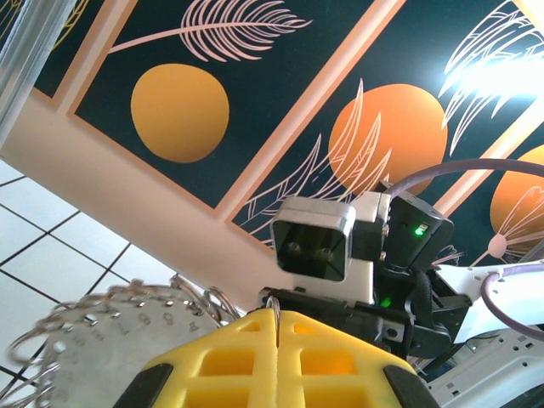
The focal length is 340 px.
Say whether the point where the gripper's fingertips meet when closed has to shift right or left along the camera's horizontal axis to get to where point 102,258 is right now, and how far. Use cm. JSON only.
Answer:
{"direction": "left", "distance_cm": 26.4}

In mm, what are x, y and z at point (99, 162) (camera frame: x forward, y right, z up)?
(634, -323, 82)

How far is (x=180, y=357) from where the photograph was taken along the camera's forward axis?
6.7 centimetres

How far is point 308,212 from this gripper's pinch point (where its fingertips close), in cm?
9.5

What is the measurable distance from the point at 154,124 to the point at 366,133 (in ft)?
1.30

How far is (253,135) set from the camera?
2.070ft

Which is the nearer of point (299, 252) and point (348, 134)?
point (299, 252)

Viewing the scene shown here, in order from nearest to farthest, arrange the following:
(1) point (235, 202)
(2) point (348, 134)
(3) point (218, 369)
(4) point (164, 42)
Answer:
(3) point (218, 369) → (4) point (164, 42) → (2) point (348, 134) → (1) point (235, 202)

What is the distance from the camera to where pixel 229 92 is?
0.60 meters

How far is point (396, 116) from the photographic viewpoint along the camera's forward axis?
0.62 m

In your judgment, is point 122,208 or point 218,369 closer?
point 218,369

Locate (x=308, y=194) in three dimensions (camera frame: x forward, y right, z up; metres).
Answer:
(0.674, 0.077, 0.023)

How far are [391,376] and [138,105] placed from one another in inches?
25.27

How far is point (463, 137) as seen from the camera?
2.100 feet

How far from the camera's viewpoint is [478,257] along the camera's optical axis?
0.73 metres

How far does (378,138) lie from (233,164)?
282 millimetres

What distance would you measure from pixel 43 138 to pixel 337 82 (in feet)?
1.80

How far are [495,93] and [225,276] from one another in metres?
0.63

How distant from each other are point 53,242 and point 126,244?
0.12m

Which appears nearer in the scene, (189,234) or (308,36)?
(308,36)

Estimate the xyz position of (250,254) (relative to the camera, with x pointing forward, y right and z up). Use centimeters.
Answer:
(70.9, -4.2, -10.2)

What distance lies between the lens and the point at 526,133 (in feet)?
2.10

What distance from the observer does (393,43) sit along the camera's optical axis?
0.58m

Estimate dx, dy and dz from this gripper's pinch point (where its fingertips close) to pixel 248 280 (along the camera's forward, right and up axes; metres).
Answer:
(0.631, -0.048, -0.125)

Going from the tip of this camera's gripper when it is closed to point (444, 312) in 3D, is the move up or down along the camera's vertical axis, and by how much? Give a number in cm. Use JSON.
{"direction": "down", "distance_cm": 5.6}

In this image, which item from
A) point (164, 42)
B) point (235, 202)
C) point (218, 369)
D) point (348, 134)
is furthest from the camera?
point (235, 202)

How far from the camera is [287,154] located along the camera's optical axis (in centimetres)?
64.5
